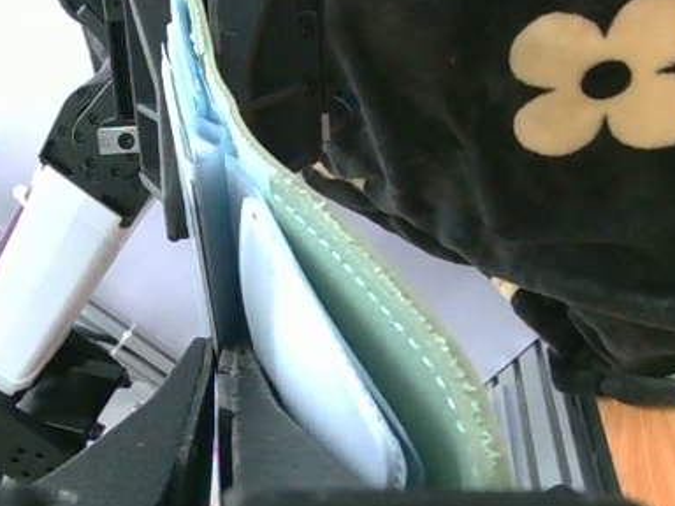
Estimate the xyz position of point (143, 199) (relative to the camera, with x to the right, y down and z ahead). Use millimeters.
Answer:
(-96, -26, 365)

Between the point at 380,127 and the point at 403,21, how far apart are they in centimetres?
7.5

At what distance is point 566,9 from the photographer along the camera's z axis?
42.4 cm

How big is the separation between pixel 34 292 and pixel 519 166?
299 mm

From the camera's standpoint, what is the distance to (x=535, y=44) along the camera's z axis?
0.434m

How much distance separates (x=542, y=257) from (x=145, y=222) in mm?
400

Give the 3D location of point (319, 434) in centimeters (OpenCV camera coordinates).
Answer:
(-0.3, 2.5, 10.5)

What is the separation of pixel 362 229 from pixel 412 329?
657 mm

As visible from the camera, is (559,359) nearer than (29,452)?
No

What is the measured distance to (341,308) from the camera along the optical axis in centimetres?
10.5

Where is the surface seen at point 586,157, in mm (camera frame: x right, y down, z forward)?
(142, -55, 457)

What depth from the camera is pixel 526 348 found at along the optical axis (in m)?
0.784

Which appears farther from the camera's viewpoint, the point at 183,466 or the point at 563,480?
the point at 563,480

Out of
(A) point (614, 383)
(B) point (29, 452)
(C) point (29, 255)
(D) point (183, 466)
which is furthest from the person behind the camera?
(A) point (614, 383)

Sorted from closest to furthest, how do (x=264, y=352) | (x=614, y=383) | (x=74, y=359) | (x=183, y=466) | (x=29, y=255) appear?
(x=183, y=466) < (x=264, y=352) < (x=29, y=255) < (x=74, y=359) < (x=614, y=383)

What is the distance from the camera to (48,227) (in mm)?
381

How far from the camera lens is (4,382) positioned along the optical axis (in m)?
0.450

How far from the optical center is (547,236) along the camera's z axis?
50.8cm

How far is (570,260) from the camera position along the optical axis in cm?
51.3

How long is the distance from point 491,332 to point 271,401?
70.0cm

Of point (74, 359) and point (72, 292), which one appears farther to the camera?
point (74, 359)

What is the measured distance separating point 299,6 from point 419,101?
0.770 ft

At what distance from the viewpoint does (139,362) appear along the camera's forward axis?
811 mm
